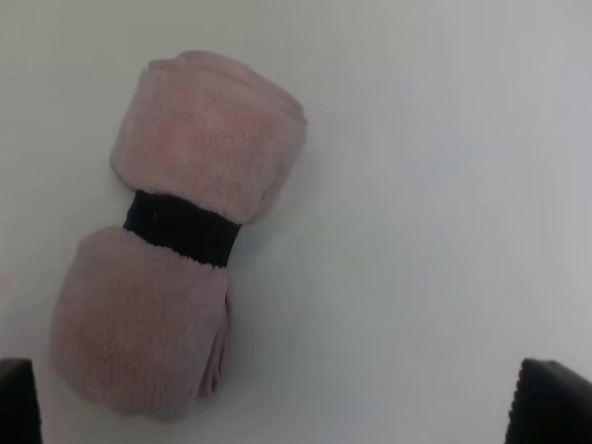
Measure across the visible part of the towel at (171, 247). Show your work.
Physical size ~ 17.2 cm
Edge pixels: (115, 410), (236, 61)
Apparent size = sqrt((236 - 115)**2 + (410 - 61)**2) = 369 px
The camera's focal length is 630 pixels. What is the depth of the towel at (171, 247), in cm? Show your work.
Distance = focal length * physical size / apparent size = 630 * 17.2 / 369 = 29.4 cm
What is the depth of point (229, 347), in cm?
35.5
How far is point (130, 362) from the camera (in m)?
0.291
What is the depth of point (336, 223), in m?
0.345
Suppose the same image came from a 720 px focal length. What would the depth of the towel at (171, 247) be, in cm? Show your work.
Distance = focal length * physical size / apparent size = 720 * 17.2 / 369 = 33.6 cm
